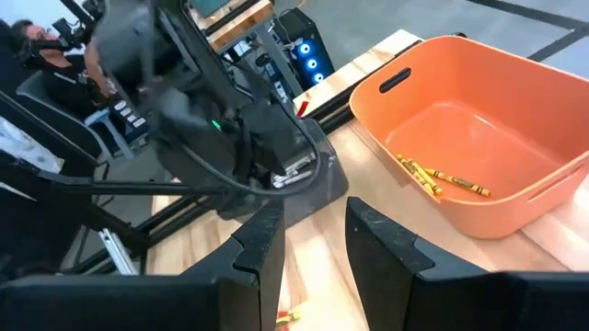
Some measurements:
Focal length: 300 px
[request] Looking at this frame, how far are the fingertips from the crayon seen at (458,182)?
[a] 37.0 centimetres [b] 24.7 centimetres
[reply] a
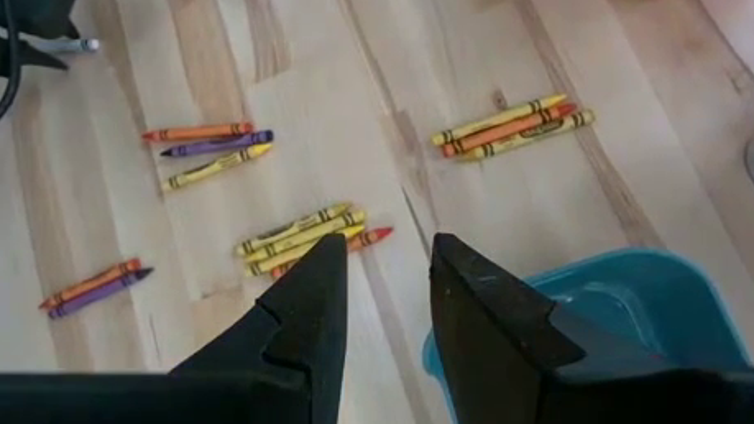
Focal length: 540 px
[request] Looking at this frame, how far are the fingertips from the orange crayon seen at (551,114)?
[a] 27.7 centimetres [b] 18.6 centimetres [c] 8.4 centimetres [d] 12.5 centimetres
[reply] a
